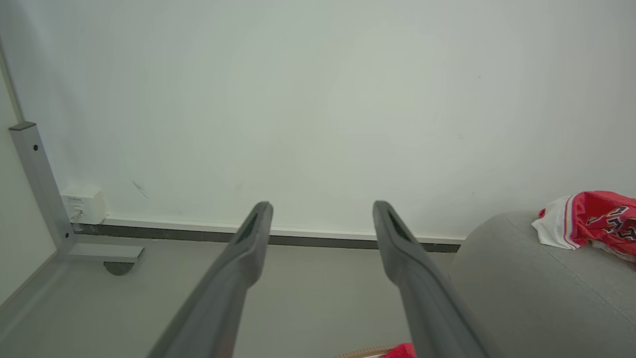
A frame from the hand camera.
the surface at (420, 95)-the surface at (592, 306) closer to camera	the surface at (592, 306)
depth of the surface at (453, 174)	79 cm
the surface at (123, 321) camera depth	52 cm
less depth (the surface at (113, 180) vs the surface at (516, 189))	the surface at (113, 180)
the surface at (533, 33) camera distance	62 cm
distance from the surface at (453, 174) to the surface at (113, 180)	100 cm
